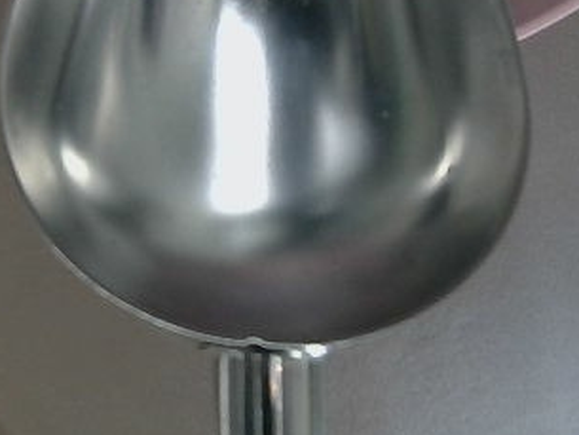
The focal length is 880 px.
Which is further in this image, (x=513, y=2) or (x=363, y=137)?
(x=513, y=2)

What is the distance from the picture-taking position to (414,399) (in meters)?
0.449

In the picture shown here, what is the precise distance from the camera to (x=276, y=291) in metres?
0.124

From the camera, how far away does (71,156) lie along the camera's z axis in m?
0.126

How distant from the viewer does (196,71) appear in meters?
0.123

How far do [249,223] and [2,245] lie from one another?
0.256 meters

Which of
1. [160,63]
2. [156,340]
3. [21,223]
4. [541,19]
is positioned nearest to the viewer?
[160,63]

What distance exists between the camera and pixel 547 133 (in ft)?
1.164

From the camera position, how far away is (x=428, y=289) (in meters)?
0.136

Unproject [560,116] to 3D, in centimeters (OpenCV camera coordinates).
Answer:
(10.4, -3.9, 35.0)

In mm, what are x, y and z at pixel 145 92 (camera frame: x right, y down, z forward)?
(-21, -18, 123)

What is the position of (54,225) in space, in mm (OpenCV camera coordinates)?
(-35, 1, 129)

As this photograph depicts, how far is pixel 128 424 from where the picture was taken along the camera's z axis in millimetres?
434

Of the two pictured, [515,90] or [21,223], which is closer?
[515,90]

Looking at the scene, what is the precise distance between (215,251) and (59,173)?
0.085 ft

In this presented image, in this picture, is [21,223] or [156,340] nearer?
[21,223]

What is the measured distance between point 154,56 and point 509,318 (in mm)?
326

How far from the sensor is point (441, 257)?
0.136m

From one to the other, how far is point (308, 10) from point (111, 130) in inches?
1.30

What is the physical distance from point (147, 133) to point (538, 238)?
29.5 centimetres

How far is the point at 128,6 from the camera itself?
124 mm

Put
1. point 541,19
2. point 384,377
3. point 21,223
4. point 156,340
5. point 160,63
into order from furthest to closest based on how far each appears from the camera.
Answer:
1. point 384,377
2. point 156,340
3. point 21,223
4. point 541,19
5. point 160,63

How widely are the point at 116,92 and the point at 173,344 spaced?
29.1cm
